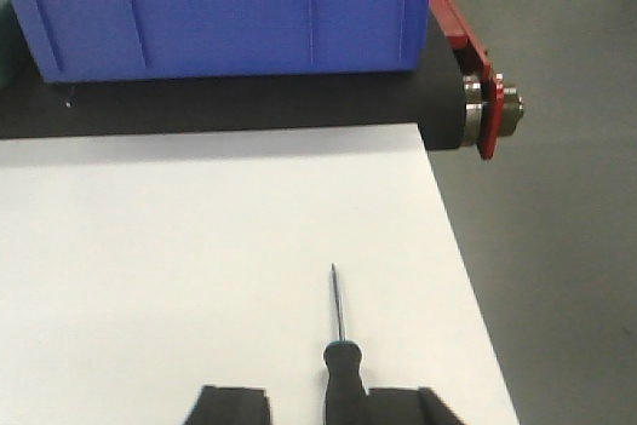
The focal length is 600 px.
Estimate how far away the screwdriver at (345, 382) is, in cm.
38.2
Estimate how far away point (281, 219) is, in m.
0.556
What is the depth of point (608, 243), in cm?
173.1
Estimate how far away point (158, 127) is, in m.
0.694
